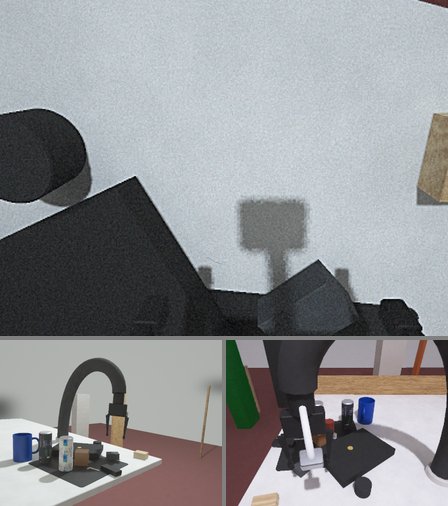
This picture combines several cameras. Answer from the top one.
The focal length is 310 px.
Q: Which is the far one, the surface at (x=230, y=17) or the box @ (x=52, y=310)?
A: The box @ (x=52, y=310)
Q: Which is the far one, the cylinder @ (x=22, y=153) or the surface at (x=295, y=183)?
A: The surface at (x=295, y=183)
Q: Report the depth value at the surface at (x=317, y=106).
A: 18.8 centimetres
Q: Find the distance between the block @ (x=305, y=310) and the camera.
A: 19.5 centimetres
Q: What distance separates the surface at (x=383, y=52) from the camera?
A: 17.7 centimetres
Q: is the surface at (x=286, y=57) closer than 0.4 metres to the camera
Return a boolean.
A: True
